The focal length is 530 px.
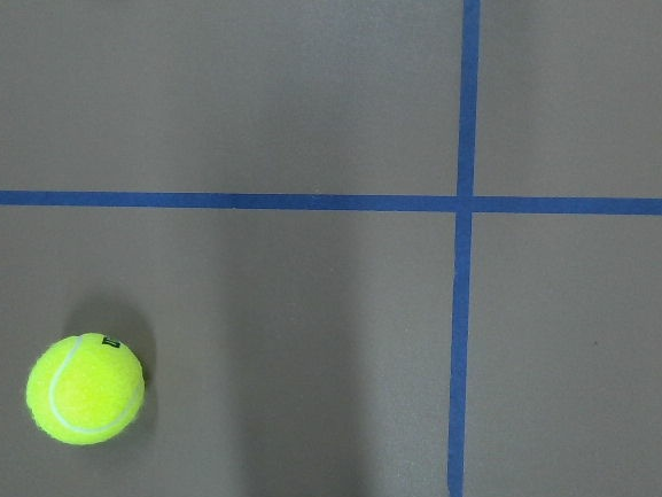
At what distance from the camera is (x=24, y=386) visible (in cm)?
37.4

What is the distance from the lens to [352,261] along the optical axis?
342 millimetres

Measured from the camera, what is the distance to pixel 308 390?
35.2cm

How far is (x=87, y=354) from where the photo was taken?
0.315m

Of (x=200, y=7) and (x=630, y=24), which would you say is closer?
(x=630, y=24)

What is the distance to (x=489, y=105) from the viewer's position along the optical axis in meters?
0.326

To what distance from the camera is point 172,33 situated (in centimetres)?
34.5

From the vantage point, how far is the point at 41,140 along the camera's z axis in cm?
36.0

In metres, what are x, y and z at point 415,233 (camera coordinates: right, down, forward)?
(0.054, -0.010, 0.336)

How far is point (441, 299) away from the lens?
0.338m

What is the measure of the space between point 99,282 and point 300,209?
0.489ft

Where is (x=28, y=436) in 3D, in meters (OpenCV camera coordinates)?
(-0.217, 0.135, 0.377)

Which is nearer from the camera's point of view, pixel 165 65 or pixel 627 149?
pixel 627 149

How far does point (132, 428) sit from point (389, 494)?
180 millimetres

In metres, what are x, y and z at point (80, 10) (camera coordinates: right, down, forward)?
(-0.169, -0.161, 0.351)

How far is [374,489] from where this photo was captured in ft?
1.152

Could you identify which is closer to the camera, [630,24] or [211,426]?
[630,24]

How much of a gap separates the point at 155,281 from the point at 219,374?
0.251ft

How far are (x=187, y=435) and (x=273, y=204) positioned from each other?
0.554 feet

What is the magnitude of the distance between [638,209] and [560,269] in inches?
2.25

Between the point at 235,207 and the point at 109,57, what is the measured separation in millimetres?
133
